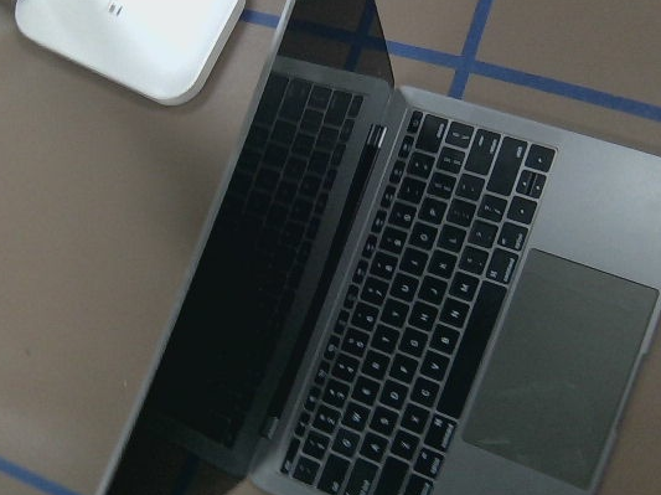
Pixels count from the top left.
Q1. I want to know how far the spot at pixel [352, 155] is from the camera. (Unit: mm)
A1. 369

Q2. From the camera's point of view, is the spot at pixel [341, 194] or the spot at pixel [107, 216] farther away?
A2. spot at pixel [107, 216]

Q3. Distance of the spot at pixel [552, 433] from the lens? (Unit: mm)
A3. 393

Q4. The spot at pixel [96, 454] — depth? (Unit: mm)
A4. 435

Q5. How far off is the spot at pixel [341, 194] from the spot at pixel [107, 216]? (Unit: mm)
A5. 200

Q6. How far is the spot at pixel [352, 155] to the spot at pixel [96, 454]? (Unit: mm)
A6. 296

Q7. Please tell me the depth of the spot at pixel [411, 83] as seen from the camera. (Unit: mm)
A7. 426

